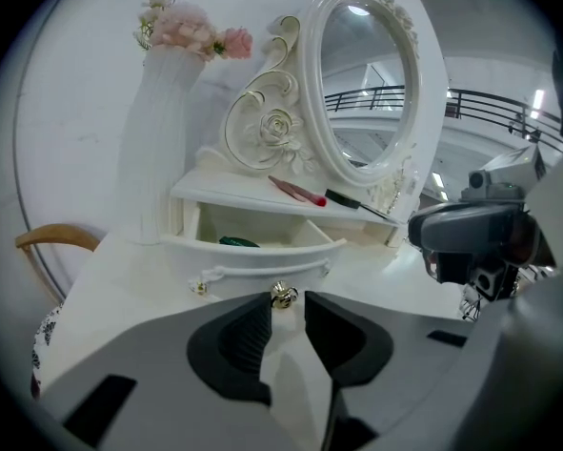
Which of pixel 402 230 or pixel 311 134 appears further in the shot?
pixel 402 230

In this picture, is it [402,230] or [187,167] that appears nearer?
[187,167]

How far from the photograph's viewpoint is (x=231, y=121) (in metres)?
0.19

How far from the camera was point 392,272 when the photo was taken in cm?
29.4

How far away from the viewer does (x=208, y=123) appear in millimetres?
204

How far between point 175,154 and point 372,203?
56.8 centimetres

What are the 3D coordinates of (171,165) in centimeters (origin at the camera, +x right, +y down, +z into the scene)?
(-13.7, -7.4, 14.9)

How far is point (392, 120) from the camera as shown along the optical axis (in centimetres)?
233.7

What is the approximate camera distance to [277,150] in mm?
249

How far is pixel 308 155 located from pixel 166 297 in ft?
1.07

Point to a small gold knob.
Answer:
(283,296)

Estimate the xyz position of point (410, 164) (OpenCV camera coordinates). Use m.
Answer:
(0.510, -0.245, 0.424)

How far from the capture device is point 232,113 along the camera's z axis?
189 mm

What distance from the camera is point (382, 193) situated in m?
0.46

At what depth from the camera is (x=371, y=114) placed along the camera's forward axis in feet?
8.72

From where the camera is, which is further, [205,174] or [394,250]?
[394,250]

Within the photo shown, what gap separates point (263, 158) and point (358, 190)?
0.31 m

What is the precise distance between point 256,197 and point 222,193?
0.04 metres
